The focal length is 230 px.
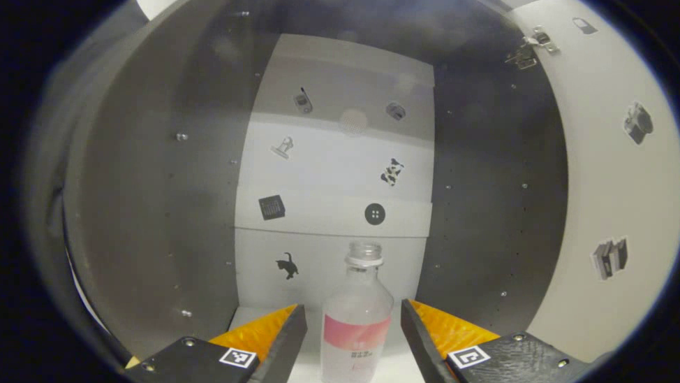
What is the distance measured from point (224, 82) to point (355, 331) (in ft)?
0.948

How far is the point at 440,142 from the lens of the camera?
39.6cm

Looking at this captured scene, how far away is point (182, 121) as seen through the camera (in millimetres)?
129

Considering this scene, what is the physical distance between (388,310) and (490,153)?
27.4 cm

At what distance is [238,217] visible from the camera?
1.085 ft

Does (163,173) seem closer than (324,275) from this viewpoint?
Yes

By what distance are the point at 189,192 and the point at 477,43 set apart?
0.486m

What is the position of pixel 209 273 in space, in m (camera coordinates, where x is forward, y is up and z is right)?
(0.208, -0.105, -0.151)

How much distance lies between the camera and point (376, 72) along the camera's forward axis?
39.2 centimetres

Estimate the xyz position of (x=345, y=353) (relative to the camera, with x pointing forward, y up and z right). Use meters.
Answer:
(0.143, -0.156, 0.002)

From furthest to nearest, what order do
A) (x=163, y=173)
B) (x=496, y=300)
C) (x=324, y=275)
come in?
(x=324, y=275) → (x=496, y=300) → (x=163, y=173)

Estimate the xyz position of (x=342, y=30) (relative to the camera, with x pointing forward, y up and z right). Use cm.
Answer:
(33.0, 35.7, -0.2)

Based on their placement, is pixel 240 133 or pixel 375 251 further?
pixel 240 133

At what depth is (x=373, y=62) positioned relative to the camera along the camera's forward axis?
39.0cm

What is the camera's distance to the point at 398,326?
30.6 centimetres

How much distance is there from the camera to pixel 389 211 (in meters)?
0.385

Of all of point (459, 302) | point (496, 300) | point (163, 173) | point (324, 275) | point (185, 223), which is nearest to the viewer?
point (163, 173)

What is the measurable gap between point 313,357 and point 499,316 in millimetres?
253

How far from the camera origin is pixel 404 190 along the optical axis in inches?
15.52

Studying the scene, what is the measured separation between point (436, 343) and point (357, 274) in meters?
0.085

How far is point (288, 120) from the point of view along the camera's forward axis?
1.163 ft

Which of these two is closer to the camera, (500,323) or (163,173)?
(163,173)

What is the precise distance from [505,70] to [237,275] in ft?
1.865
